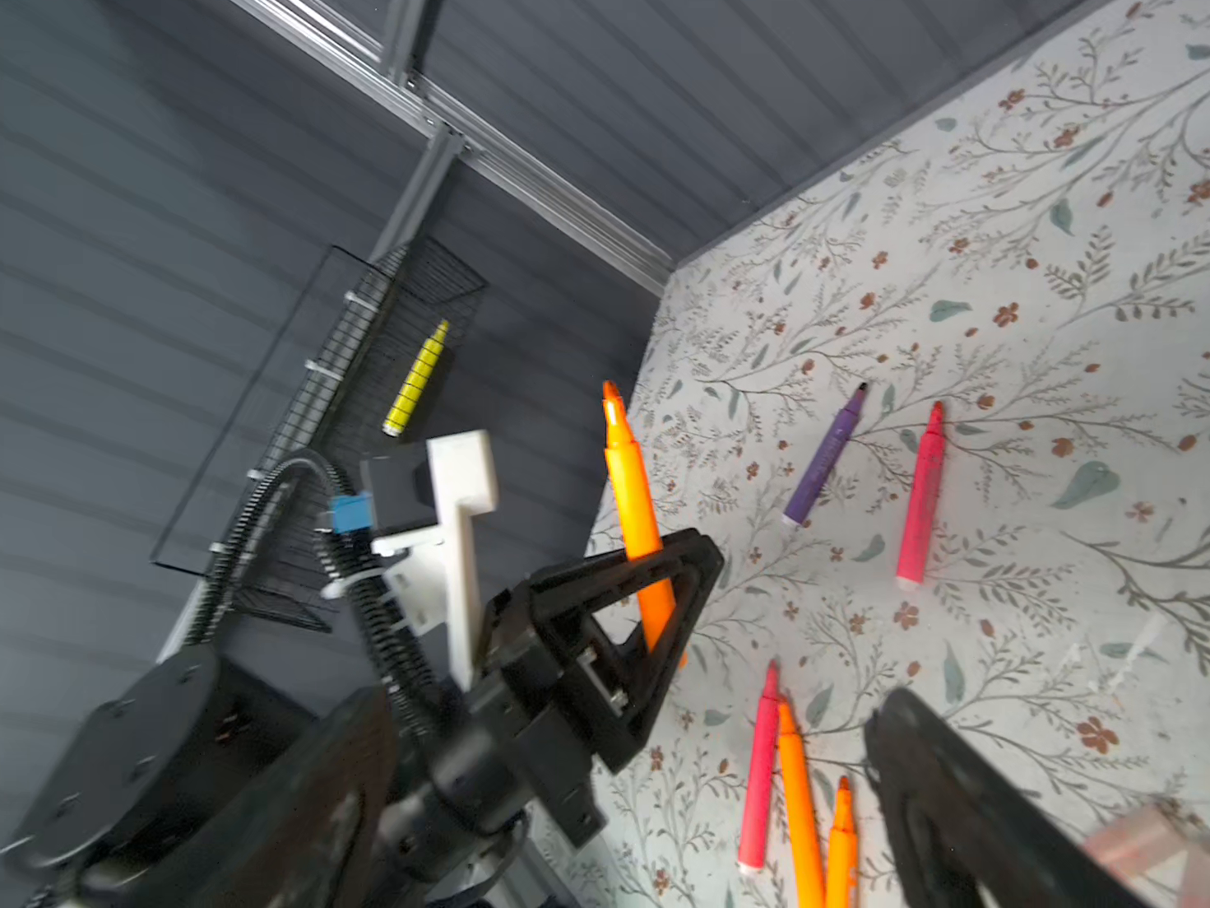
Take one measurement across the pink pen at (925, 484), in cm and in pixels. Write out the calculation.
Real span: about 12.2 cm
Edge pixels: (907, 590), (940, 401)
Apparent span = sqrt((940 - 907)^2 + (590 - 401)^2) = 192 px
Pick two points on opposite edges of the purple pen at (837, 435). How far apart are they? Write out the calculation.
Real span: about 12.1 cm
Edge pixels: (790, 524), (865, 384)
Apparent span = sqrt((865 - 790)^2 + (524 - 384)^2) = 159 px
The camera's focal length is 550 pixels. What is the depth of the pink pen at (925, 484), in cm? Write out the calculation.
Distance = focal length * real span / apparent span = 550 * 12.2 / 192 = 34.9 cm
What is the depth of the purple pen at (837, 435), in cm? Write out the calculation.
Distance = focal length * real span / apparent span = 550 * 12.1 / 159 = 41.9 cm
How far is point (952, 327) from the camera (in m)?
0.41
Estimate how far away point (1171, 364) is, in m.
0.29
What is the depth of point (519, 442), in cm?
76.8
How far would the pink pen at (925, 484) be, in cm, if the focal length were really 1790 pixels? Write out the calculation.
Distance = focal length * real span / apparent span = 1790 * 12.2 / 192 = 113.7 cm
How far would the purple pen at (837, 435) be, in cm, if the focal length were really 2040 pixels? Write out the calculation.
Distance = focal length * real span / apparent span = 2040 * 12.1 / 159 = 155.2 cm
